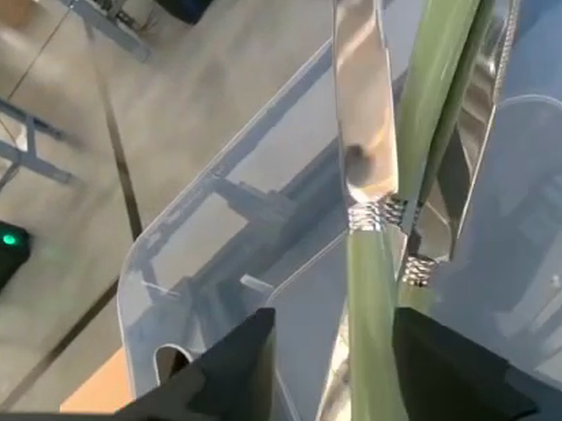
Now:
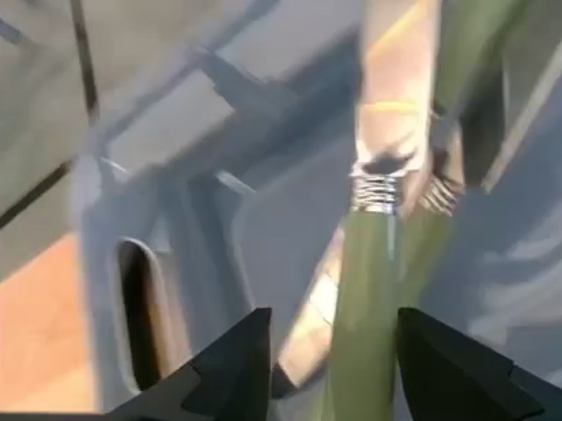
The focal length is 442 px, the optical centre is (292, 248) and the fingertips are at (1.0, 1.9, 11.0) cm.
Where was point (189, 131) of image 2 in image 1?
[212, 245]
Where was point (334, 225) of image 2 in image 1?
[342, 300]
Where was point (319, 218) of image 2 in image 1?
[329, 299]
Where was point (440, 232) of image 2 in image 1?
[423, 300]
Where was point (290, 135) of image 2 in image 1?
[296, 236]
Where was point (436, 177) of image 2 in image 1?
[412, 257]
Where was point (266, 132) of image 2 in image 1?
[276, 238]
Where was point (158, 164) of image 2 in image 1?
[190, 275]
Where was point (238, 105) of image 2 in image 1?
[250, 217]
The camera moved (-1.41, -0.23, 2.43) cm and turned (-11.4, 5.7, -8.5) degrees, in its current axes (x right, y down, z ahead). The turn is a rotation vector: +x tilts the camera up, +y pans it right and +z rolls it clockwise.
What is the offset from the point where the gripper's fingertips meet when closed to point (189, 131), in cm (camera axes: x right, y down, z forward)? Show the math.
Match in image 1: (212, 245)
Lens distortion: small
Without the rotation = (212, 245) rotated by (11.4, -5.7, 8.5) degrees = (171, 139)
Disparity in x = 171 − 189 = -18 px
Pixels from centre = 171 − 292 = -121 px
Depth = (focal length × move right − pixels from centre × move ahead) ÷ disparity = (442 × (-1.41) − (-121) × 2.43) ÷ (-18) = (-623.22 − (-294.03)) ÷ (-18) = -329.19 ÷ (-18) = 18.3 cm
Right of the camera = (x − centre x) × depth ÷ focal length = (189 − 292) × 18.3 ÷ 442 = -4.3 cm
Down from the camera = (y − centre y) × depth ÷ focal length = (131 − 248) × 18.3 ÷ 442 = -4.8 cm
From the fingertips = (right, down, depth) − fingertips = (-4.3, -4.8, 18.3) − (1.0, 1.9, 11.0) = (-5.3, -6.7, 7.3) cm
Is that point where the fingertips would close? no
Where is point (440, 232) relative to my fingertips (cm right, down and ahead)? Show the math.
Match in image 1: (423, 300)
Lens distortion: small
Without the rotation = (423, 300) rotated by (11.4, -5.7, 8.5) degrees = (373, 227)
Disparity in x = 373 − 440 = -67 px
Pixels from centre = 373 − 292 = 81 px
Depth = (focal length × move right − pixels from centre × move ahead) ÷ disparity = (442 × (-1.41) − 81 × 2.43) ÷ (-67) = (-623.22 − 196.83) ÷ (-67) = -820.05 ÷ (-67) = 12.2 cm
Right of the camera = (x − centre x) × depth ÷ focal length = (440 − 292) × 12.2 ÷ 442 = 4.1 cm
Down from the camera = (y − centre y) × depth ÷ focal length = (232 − 248) × 12.2 ÷ 442 = -0.4 cm
From the fingertips = (right, down, depth) − fingertips = (4.1, -0.4, 12.2) − (1.0, 1.9, 11.0) = (3.1, -2.3, 1.2) cm
Is that point where the fingertips would close? no
